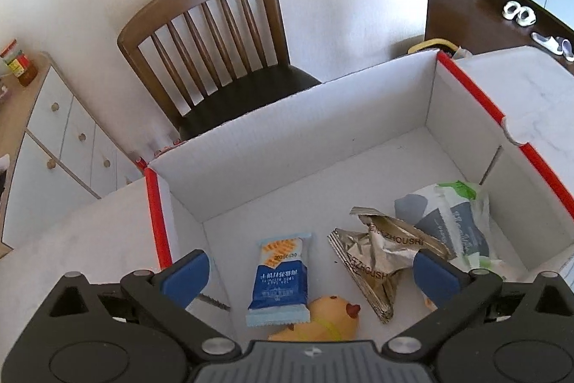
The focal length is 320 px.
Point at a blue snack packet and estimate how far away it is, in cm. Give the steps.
Pixel: (279, 282)
Endpoints: (254, 280), (308, 280)
Apparent size = 308 - 254 = 54 px
Physical size ≈ 4.4 cm
Depth = focal length · physical size / apparent size = 320 · 4.4 / 54 = 26.1 cm
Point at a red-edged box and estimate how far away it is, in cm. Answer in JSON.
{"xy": [476, 93], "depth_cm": 23.6}
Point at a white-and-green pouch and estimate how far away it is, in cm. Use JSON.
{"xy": [455, 221], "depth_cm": 23.8}
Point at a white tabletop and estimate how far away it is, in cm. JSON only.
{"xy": [569, 106], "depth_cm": 34.7}
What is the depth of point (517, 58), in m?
0.405
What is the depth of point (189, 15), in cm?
74.4
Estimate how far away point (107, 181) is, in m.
0.828
